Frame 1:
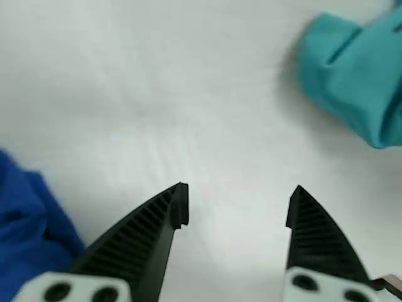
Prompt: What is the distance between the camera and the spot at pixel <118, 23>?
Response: 167 millimeters

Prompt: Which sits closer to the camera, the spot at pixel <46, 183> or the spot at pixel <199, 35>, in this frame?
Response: the spot at pixel <199, 35>

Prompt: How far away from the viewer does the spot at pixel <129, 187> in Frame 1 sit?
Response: 212 millimeters

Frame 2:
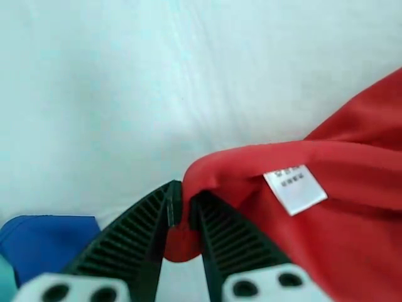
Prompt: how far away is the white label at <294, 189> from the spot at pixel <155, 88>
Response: 99 millimeters

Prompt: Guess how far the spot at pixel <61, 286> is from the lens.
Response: 72 millimeters

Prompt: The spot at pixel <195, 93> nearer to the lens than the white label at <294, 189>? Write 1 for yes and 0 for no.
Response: 0

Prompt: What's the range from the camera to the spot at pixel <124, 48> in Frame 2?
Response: 177 millimeters

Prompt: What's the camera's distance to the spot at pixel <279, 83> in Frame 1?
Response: 181 millimeters

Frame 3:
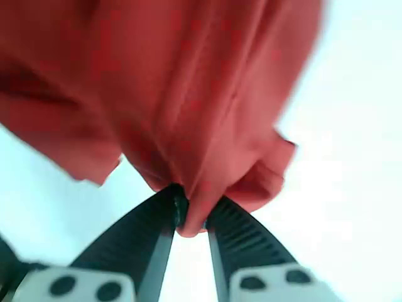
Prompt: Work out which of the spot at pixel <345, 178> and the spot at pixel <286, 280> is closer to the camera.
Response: the spot at pixel <286, 280>

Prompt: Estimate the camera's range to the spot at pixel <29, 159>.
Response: 172 millimeters

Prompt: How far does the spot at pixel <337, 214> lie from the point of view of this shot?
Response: 183 millimeters

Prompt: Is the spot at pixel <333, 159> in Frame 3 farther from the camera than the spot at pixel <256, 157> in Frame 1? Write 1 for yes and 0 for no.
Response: 0

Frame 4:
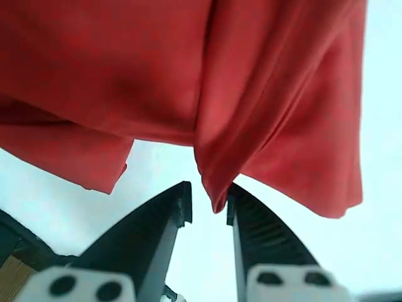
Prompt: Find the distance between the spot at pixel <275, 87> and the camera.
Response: 115 millimeters

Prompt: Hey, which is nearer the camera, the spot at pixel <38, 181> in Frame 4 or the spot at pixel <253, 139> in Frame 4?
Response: the spot at pixel <253, 139> in Frame 4

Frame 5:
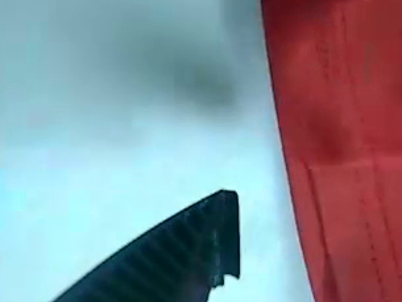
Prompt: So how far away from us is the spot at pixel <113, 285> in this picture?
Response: 103 millimeters

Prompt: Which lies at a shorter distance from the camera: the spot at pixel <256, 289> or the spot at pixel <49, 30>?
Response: the spot at pixel <49, 30>

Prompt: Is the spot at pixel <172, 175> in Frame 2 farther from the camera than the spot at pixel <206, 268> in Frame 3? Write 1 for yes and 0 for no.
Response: 0

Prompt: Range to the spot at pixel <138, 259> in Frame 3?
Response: 83 millimeters

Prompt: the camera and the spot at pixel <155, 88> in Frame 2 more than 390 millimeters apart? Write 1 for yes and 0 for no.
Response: 0

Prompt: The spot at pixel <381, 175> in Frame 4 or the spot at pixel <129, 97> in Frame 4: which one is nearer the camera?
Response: the spot at pixel <129, 97> in Frame 4

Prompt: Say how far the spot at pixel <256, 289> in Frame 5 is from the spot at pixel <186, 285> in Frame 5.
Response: 59 millimeters

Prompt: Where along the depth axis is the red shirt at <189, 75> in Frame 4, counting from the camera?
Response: 121 millimeters

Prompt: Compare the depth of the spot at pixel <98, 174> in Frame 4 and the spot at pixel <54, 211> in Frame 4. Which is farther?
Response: the spot at pixel <54, 211> in Frame 4

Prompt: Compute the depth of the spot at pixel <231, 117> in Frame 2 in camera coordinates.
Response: 159 millimeters

